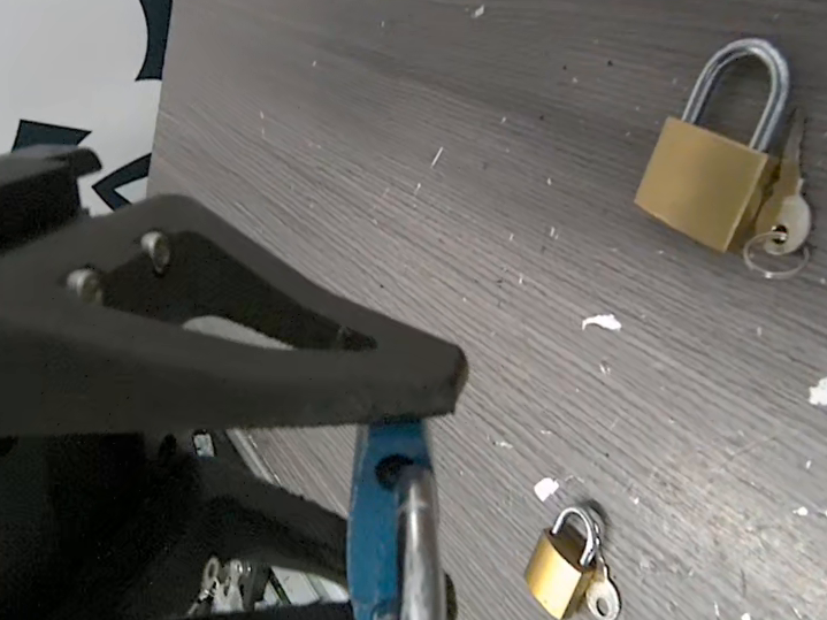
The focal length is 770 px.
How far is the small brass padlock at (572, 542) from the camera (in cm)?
25.0
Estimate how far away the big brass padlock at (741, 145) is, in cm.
22.0
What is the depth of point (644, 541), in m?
0.241
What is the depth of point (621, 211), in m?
0.252
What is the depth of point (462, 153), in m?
0.320
